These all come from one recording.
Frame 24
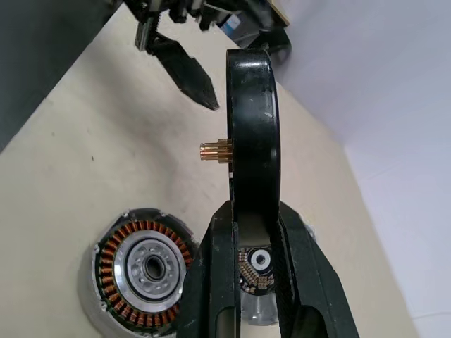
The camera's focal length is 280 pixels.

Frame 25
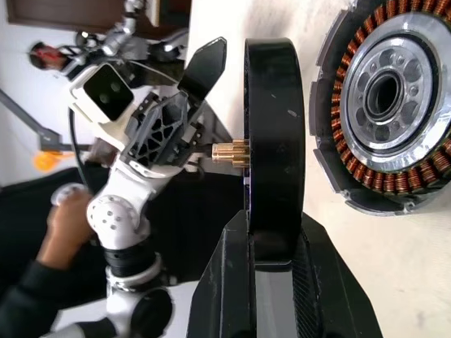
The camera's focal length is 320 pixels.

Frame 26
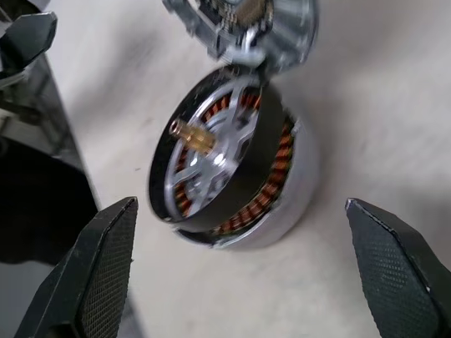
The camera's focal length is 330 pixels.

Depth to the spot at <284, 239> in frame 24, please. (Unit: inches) approximately 3.1 inches
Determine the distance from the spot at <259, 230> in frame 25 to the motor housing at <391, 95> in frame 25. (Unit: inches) approximately 3.7 inches
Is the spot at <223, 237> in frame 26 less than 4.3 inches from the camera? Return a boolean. false
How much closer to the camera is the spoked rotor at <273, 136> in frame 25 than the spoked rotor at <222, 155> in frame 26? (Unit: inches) 3.3 inches
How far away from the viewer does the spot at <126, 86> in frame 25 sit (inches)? approximately 11.1 inches
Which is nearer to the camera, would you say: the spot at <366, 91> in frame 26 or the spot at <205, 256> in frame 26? the spot at <366, 91> in frame 26
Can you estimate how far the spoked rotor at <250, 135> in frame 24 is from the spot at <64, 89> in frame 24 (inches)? approximately 9.6 inches
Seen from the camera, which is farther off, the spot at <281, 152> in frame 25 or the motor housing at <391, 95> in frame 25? the motor housing at <391, 95> in frame 25
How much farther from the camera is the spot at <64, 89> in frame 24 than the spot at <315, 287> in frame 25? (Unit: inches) 7.4 inches
